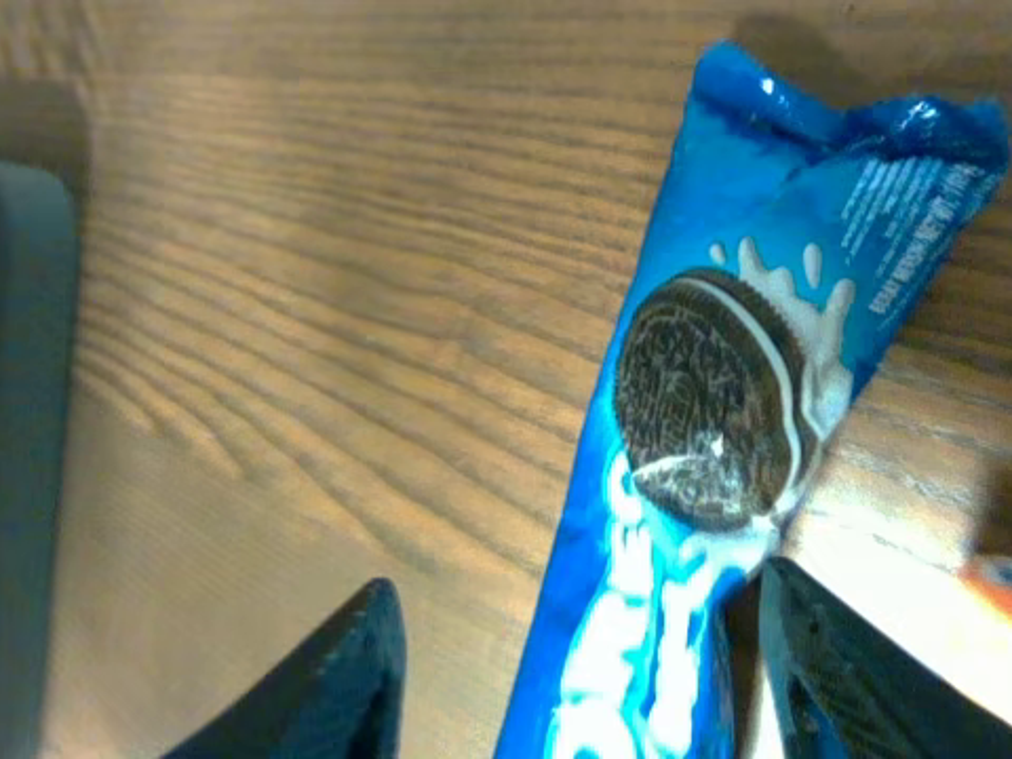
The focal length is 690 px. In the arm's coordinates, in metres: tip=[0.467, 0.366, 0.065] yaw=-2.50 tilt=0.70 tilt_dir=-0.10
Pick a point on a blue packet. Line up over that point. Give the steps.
Blue packet: pixel (819, 199)
Going straight down, the gripper lands at: (671, 568)
Error right in the image ~ 0.026 m
Error up in the image ~ 0.065 m
Image right, in the arm's axes = (cos(yaw), sin(yaw)) = (cos(-2.50), sin(-2.50)) = (-0.801, -0.598)
Image up, in the arm's axes = (-sin(yaw), cos(yaw)) = (0.598, -0.801)
Move = error right * image right + error up * image up = 0.026 * (-0.801, -0.598) + 0.065 * (0.598, -0.801) = (0.018, -0.068) m
New position = tip + move = (0.467, 0.366) + (0.018, -0.068) = (0.485, 0.298) m
Distance to move = sqrt(0.018**2 + (-0.068)**2) = 0.070 m
Lined up before moving (within 0.02 m)? 0.070 >= 0.02, so no
